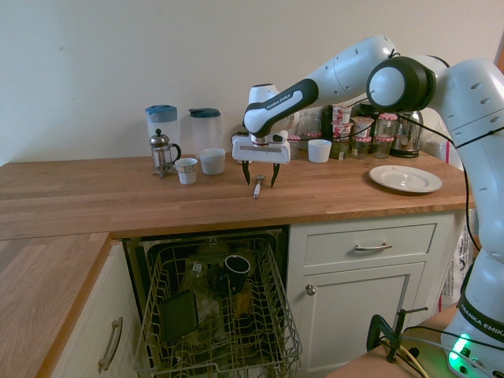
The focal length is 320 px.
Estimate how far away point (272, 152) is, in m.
1.052
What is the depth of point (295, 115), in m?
0.927
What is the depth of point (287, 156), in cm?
104.3
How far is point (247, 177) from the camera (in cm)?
112.7
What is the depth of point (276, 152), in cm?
105.0
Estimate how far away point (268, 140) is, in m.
1.016
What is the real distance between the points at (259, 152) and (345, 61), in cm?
44.1
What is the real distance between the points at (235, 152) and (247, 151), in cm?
4.2
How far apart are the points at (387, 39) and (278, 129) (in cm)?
35.6
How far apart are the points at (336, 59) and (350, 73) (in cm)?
5.6
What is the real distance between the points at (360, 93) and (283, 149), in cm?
35.0
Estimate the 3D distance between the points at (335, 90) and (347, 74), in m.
0.050
